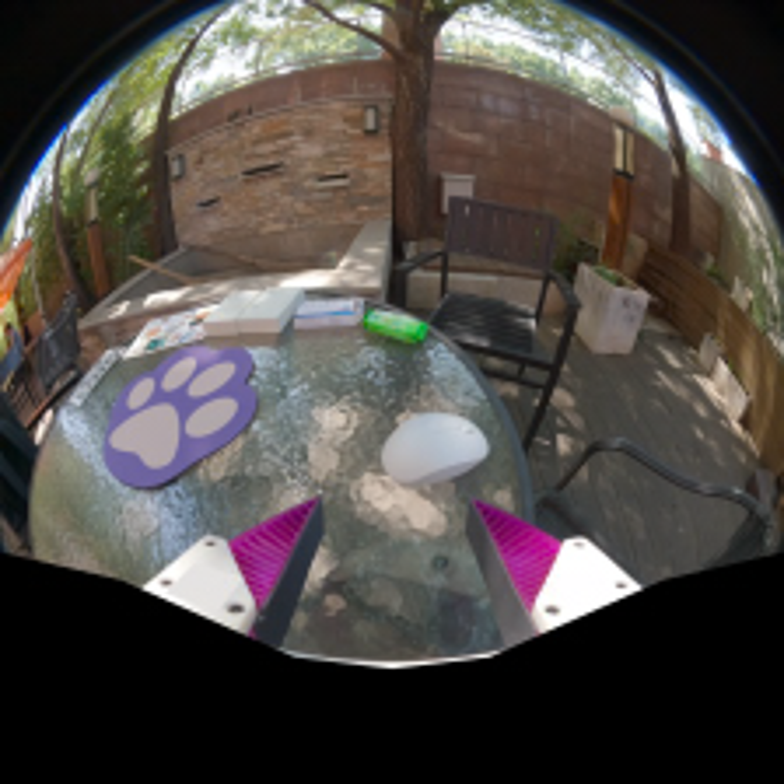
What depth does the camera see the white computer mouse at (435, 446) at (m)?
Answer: Roughly 0.241 metres.
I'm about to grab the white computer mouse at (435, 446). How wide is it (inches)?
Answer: I'd say 2.3 inches.
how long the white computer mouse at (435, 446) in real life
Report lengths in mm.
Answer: Probably 91 millimetres.
